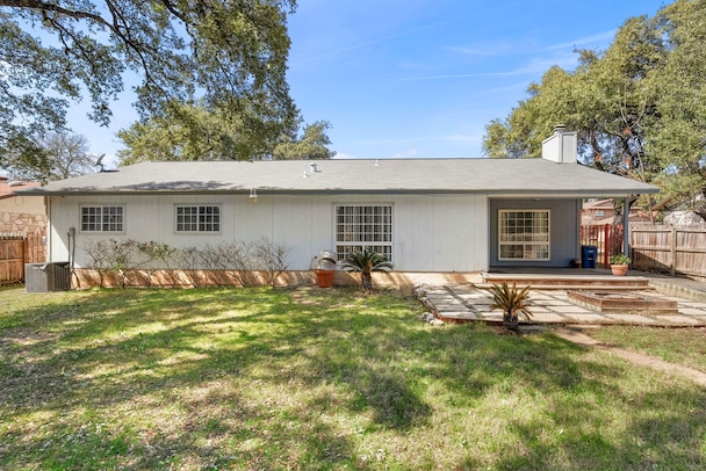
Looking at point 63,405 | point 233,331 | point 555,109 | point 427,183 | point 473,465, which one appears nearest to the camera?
point 473,465

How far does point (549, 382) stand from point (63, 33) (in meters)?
14.0

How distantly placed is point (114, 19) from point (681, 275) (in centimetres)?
1757

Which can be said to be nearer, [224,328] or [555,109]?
[224,328]

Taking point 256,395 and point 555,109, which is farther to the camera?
point 555,109

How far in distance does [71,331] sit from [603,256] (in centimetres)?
1693

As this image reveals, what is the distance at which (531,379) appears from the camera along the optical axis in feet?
12.2

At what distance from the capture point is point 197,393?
355cm

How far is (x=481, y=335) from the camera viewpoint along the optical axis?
5.20 metres

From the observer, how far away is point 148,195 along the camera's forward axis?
982 cm

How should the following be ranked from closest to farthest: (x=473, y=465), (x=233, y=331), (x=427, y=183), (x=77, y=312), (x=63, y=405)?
(x=473, y=465)
(x=63, y=405)
(x=233, y=331)
(x=77, y=312)
(x=427, y=183)

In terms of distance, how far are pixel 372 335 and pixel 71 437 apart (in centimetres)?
361

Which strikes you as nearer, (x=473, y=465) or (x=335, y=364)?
(x=473, y=465)

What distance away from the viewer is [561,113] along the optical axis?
18.1 m

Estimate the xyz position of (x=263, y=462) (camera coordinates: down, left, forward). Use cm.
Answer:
(166, 66, 250)

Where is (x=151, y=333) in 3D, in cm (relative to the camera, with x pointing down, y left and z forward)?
(161, 330, 562)

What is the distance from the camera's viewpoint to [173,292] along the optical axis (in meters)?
9.09

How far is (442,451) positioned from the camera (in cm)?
259

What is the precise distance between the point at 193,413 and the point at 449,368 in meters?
2.77

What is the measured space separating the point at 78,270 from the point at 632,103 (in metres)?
24.9

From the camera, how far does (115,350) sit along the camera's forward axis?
4838mm

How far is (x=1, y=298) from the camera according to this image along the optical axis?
8504mm

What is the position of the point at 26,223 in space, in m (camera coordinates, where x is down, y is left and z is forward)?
(-0.62, 17.00, 17.92)
